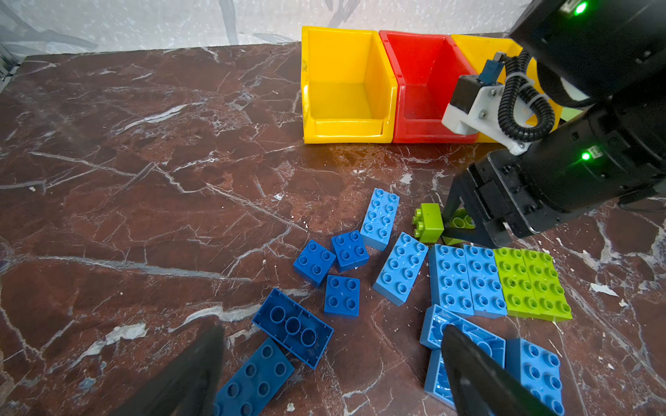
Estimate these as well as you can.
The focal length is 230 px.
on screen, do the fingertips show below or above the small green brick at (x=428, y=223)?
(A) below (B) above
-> (A) below
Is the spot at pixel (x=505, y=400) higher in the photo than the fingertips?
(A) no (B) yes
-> (A) no
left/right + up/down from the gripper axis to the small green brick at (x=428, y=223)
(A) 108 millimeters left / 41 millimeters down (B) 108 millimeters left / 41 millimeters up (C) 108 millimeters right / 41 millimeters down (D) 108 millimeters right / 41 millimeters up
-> (C) 108 millimeters right / 41 millimeters down
